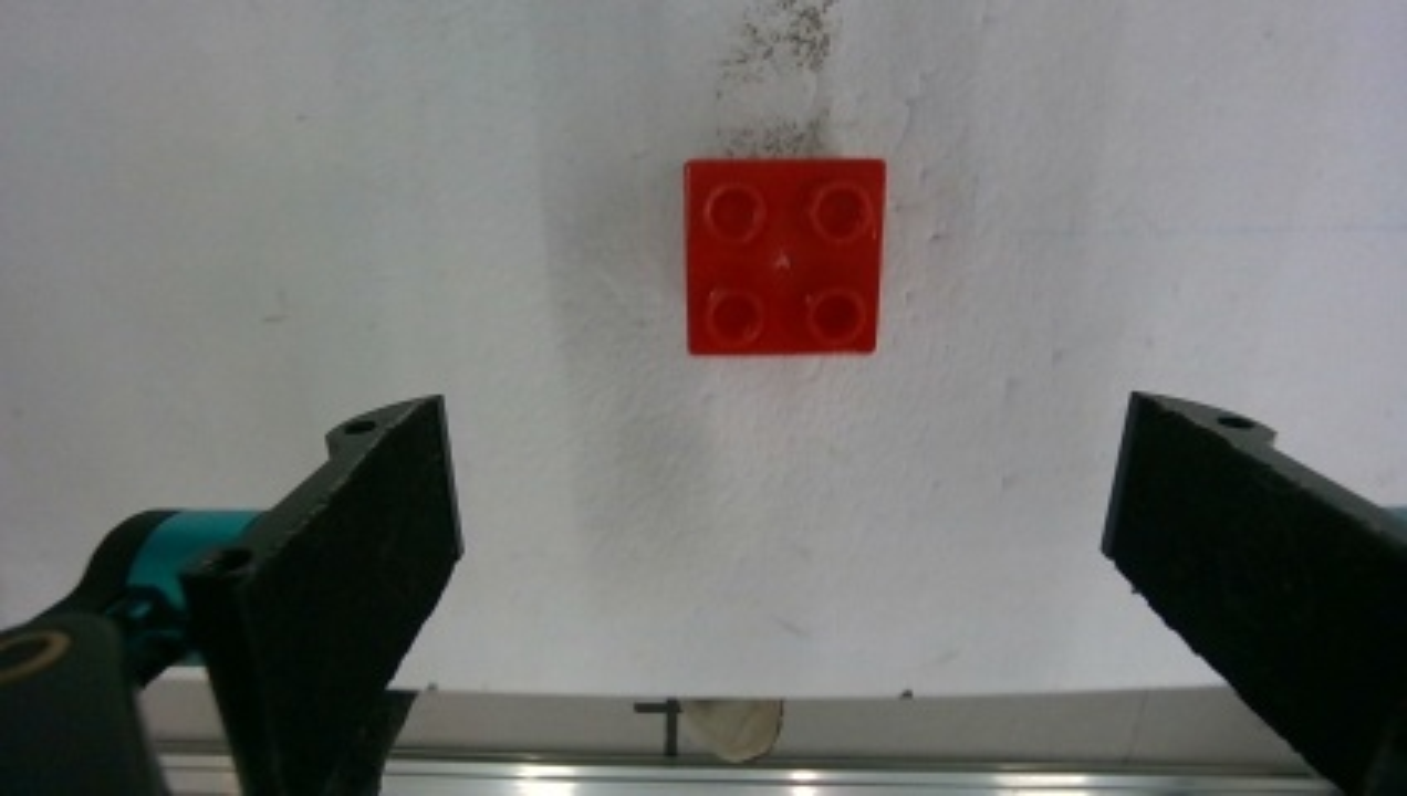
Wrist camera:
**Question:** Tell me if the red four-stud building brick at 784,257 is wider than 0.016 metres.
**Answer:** Yes

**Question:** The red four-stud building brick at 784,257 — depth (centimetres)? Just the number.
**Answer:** 11.6

